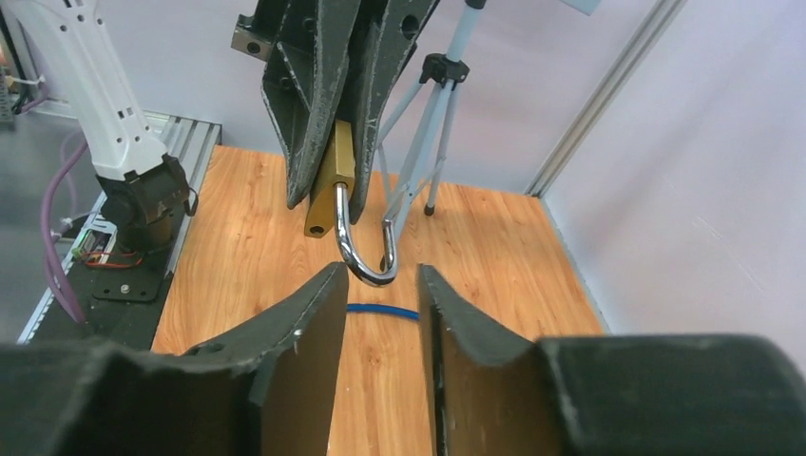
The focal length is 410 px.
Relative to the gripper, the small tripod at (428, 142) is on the right.
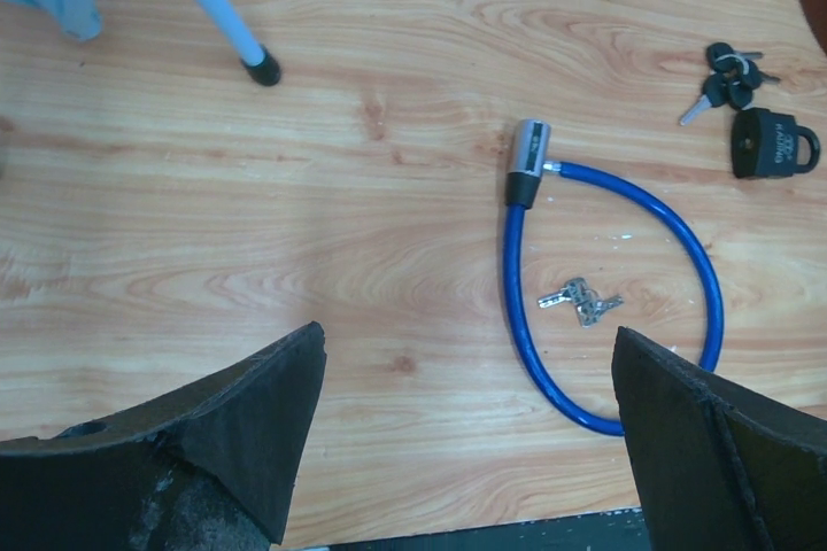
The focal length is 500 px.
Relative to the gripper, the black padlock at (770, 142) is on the right.
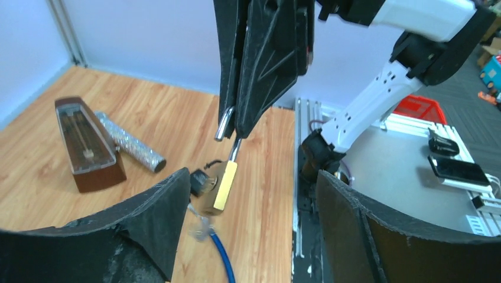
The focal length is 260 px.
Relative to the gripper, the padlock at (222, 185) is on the left.
